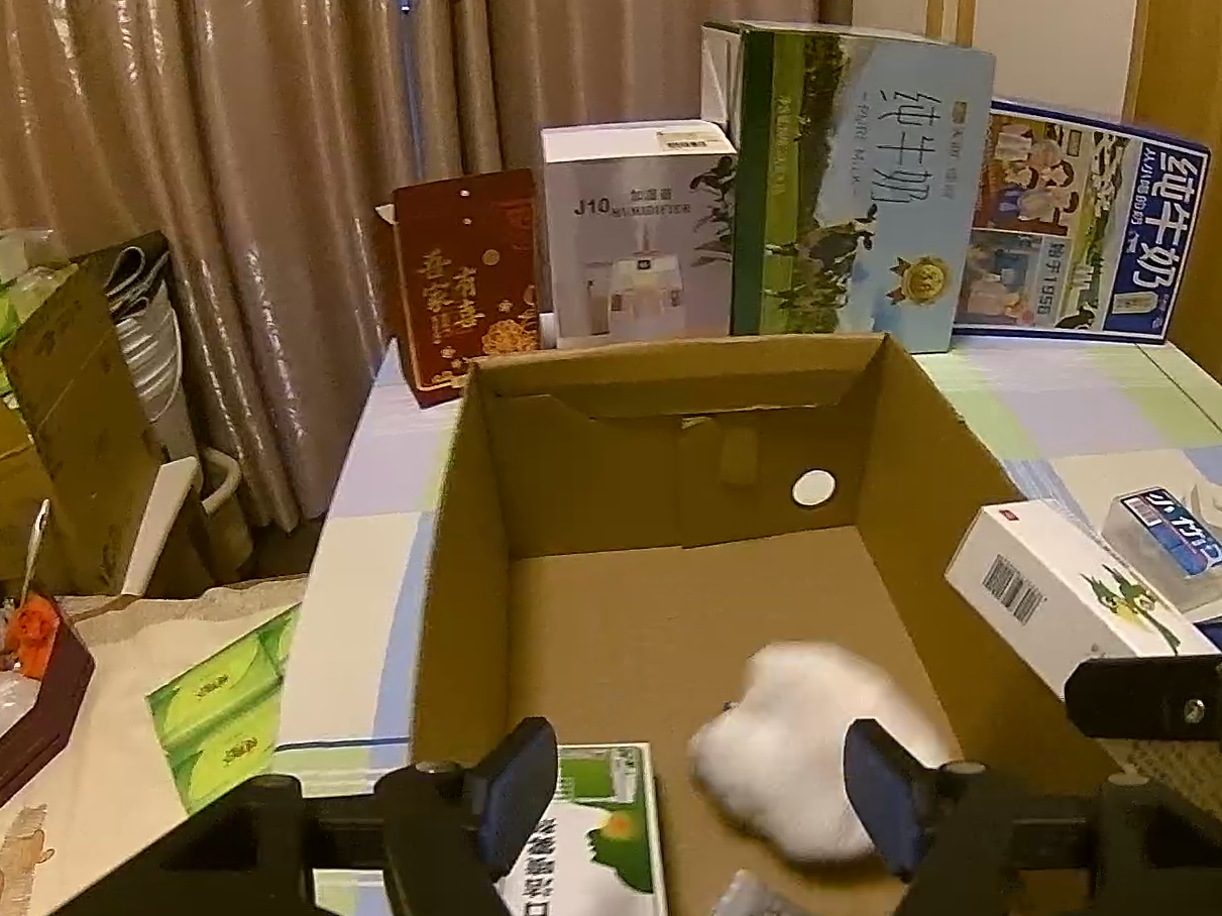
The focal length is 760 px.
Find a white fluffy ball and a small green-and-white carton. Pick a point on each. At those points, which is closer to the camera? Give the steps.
White fluffy ball: pixel (804, 769), depth ≈ 27.7 cm
Small green-and-white carton: pixel (613, 839), depth ≈ 24.5 cm
Depths: 24.5 < 27.7
Closer: small green-and-white carton
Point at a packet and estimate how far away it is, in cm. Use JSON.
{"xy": [764, 905], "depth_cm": 25.8}
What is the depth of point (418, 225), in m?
0.46
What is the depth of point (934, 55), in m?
0.45
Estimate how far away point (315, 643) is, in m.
0.38
